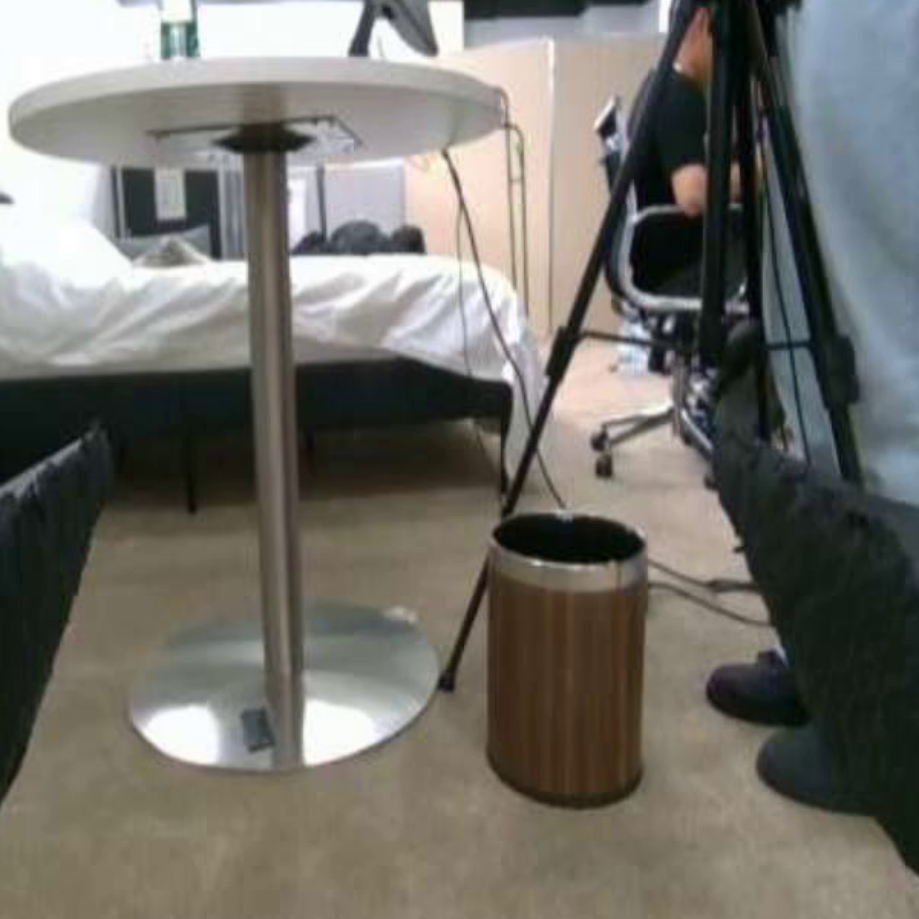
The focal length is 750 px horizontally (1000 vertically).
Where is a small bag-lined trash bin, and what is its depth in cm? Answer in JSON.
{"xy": [565, 616], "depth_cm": 91.0}
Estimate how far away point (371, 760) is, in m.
1.036
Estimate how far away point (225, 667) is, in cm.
126.0
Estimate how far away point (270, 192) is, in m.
1.112
